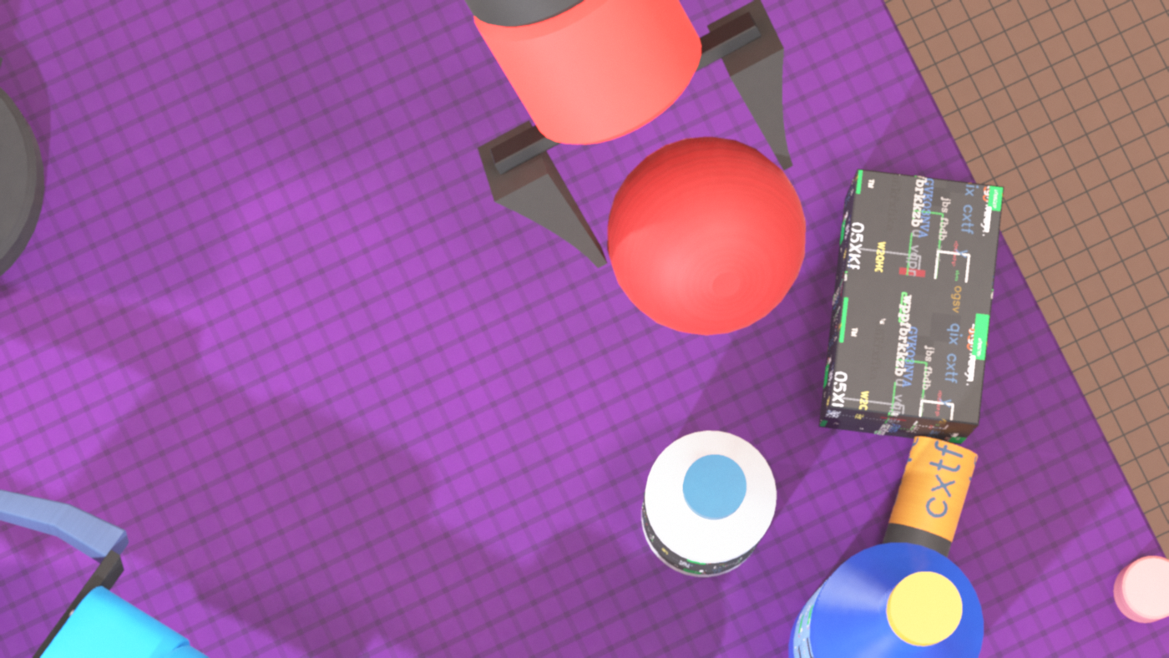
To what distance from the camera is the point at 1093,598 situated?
1732 mm

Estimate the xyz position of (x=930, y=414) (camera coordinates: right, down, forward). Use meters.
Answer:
(0.168, 0.042, 1.667)

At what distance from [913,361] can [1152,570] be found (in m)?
0.164

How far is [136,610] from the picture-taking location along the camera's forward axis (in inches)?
62.52

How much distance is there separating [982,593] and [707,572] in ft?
0.469

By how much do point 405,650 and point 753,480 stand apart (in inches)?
8.51

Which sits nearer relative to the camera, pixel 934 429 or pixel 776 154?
pixel 776 154

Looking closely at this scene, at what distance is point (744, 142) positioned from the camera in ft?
5.798

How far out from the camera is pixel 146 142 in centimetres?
176.5

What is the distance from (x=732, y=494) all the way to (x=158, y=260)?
34.6 centimetres

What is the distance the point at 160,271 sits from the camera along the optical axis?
175.5 centimetres

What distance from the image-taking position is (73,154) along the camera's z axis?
176.4cm

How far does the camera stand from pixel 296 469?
174.0 cm

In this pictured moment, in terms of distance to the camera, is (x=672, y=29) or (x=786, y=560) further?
(x=786, y=560)

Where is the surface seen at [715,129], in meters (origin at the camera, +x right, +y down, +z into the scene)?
(0.067, -0.103, 1.768)

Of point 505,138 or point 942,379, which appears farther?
point 942,379

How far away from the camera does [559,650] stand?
67.96 inches
